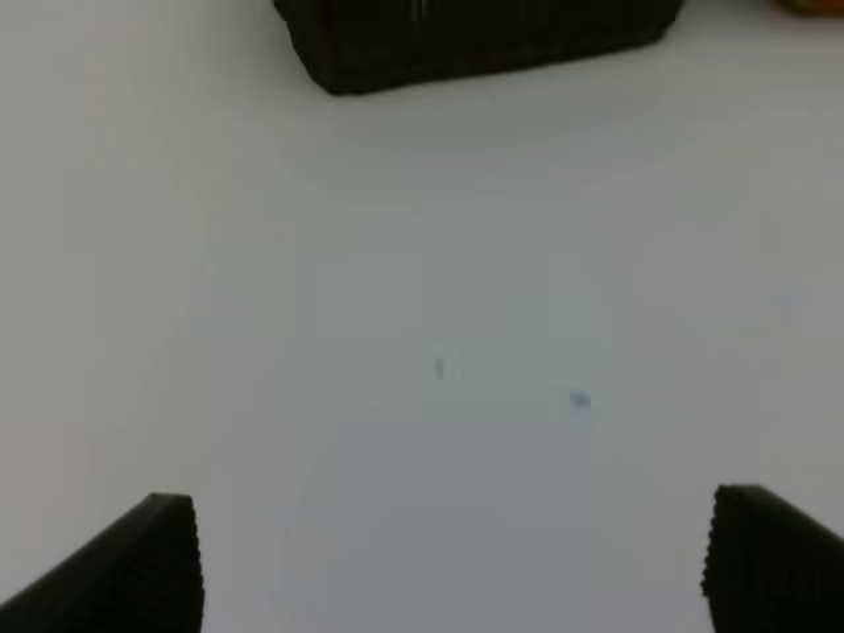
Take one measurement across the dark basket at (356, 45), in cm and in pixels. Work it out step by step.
Actual size ≈ 21.4 cm
Edge pixels: (294, 46), (634, 46)
Apparent size = 634 − 294 = 340 px
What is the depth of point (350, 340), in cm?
41.6
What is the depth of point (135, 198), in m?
0.464
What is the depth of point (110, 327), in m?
0.420
